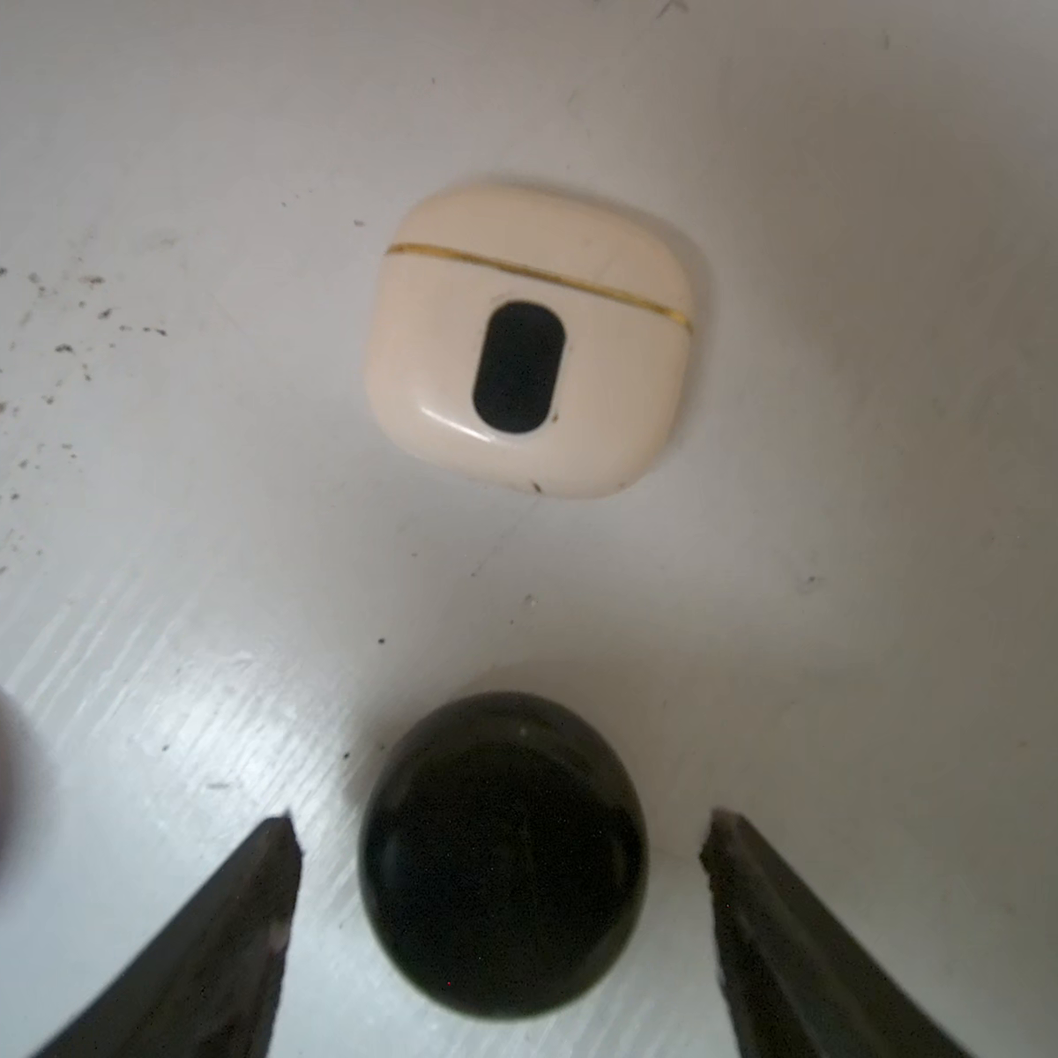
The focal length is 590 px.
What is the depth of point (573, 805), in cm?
9.8
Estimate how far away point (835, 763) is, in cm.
11.3
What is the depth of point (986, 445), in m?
0.114
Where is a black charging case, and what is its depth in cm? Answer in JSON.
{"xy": [505, 915], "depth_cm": 9.7}
